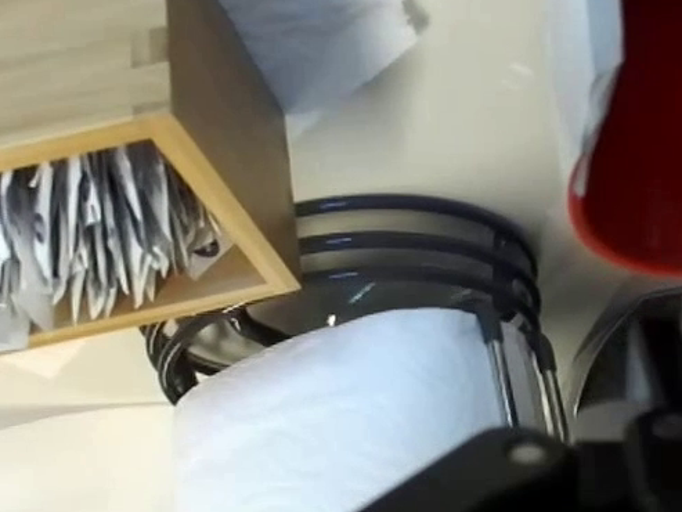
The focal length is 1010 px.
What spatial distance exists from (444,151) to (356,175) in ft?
0.105

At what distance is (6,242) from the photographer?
247mm

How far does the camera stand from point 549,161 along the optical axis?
1.182 feet

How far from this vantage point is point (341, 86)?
0.310m

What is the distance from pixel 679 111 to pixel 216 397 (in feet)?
0.757

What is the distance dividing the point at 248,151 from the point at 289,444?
0.385 ft

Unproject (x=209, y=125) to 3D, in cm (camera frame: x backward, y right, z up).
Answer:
(-24.5, -2.9, 3.0)

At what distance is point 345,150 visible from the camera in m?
0.343

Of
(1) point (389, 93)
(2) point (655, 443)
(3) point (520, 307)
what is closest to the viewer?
(2) point (655, 443)

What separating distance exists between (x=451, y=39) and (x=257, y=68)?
0.057 m

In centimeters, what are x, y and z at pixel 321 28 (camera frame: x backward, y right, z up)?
(-28.9, -0.4, 6.3)

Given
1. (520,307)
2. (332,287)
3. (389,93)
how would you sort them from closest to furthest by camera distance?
(389,93) < (332,287) < (520,307)

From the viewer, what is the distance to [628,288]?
46.1cm

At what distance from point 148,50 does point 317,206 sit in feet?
0.479

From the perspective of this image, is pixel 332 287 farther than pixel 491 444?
Yes

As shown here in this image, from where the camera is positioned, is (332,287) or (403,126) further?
(332,287)

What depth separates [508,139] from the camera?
347 millimetres

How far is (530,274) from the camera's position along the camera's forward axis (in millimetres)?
408

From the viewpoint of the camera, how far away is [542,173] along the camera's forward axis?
367 millimetres

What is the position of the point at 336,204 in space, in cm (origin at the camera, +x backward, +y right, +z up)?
(-36.8, -0.1, 1.8)

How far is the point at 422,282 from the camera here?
0.366 m

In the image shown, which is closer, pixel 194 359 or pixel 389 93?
pixel 389 93

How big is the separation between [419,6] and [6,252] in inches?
4.93
